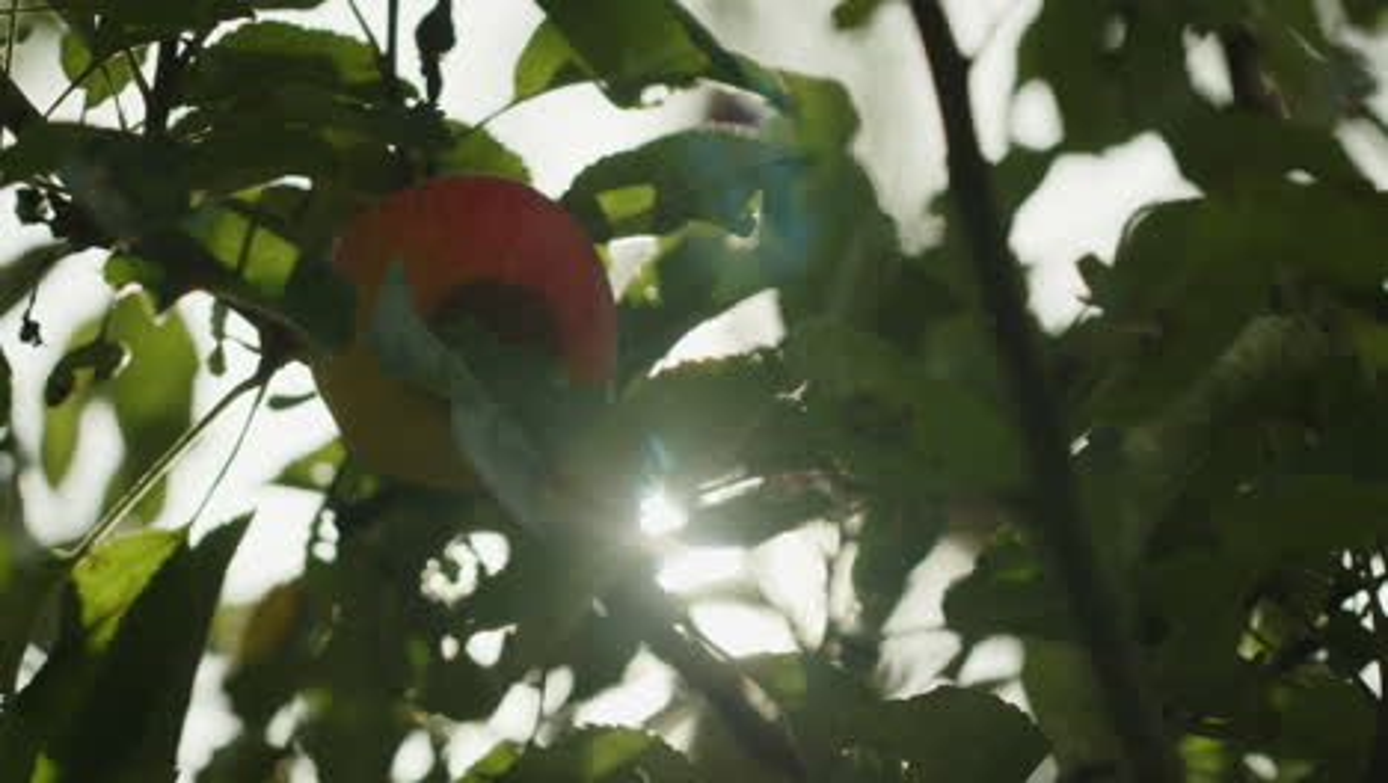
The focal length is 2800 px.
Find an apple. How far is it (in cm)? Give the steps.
Location: (473, 280)
Edges: (345, 440), (556, 206)
Apparent size = √((556 − 345)² + (440 − 206)²) = 315 px
Physical size ≈ 7.3 cm
Distance = focal length × physical size ÷ apparent size = 2800 × 7.3 ÷ 315 = 64.9 cm
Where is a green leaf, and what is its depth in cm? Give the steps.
Location: (467, 407)
Edges: (381, 289), (559, 529)
Apparent size = √((559 − 381)² + (529 − 289)²) = 299 px
Physical size ≈ 5.8 cm
Distance = focal length × physical size ÷ apparent size = 2800 × 5.8 ÷ 299 = 54.3 cm
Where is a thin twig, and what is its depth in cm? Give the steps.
Location: (158, 470)
Edges: (63, 559), (259, 372)
Apparent size = √((259 − 63)² + (559 − 372)²) = 271 px
Physical size ≈ 6.8 cm
Distance = focal length × physical size ÷ apparent size = 2800 × 6.8 ÷ 271 = 70.3 cm
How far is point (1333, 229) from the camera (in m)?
0.50
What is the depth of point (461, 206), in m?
0.65
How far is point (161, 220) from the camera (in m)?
0.58
